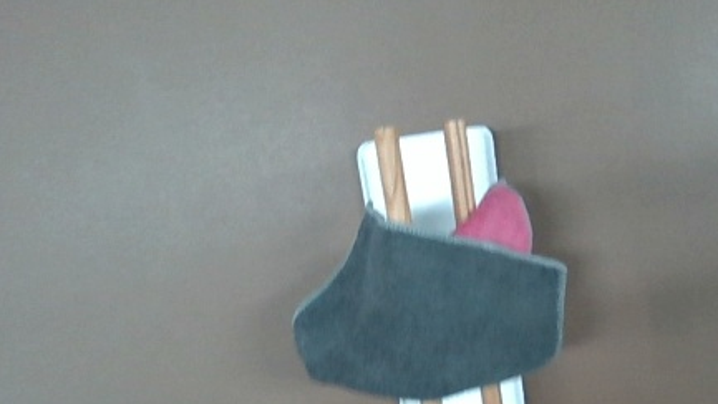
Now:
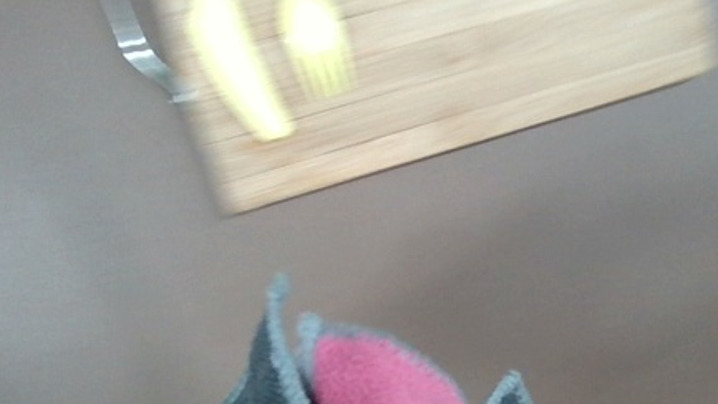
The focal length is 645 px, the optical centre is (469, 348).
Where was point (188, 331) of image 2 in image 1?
[694, 179]
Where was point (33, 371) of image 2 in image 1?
[584, 183]
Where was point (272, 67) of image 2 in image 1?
out of view
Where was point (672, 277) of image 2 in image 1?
out of view
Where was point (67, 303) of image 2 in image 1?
[623, 138]
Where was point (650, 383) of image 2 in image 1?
out of view
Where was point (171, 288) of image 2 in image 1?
[694, 143]
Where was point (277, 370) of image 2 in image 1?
moved
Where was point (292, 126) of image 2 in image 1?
out of view
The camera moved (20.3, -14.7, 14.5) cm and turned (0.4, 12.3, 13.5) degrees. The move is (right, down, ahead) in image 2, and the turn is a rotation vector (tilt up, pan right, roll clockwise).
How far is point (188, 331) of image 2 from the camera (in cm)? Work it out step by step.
In image 1: (694, 179)
Lens distortion: small
Without the rotation = (694, 179) rotated by (-0.4, -12.3, -13.5) degrees = (506, 161)
Shift in x = 506 - 188 = 318 px
Pixels from centre = 506 - 469 = 37 px
Depth = (focal length × move right - pixels from centre × move ahead) / shift = (645 × 20.3 - 37 × 14.5) / 318 = (13093.5 - 536.5) / 318 = 12557 / 318 = 39.5 cm
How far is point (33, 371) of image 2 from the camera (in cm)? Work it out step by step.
In image 1: (584, 183)
Lens distortion: small
Without the rotation = (584, 183) rotated by (-0.4, -12.3, -13.5) degrees = (405, 183)
Shift in x = 405 - 33 = 372 px
Pixels from centre = 405 - 469 = -64 px
Depth = (focal length × move right - pixels from centre × move ahead) / shift = (645 × 20.3 - (-64) × 14.5) / 372 = (13093.5 - (-928)) / 372 = 14021.5 / 372 = 37.7 cm
